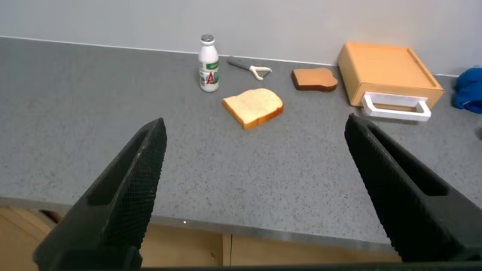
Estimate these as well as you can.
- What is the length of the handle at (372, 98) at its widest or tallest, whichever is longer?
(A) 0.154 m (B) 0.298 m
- (A)
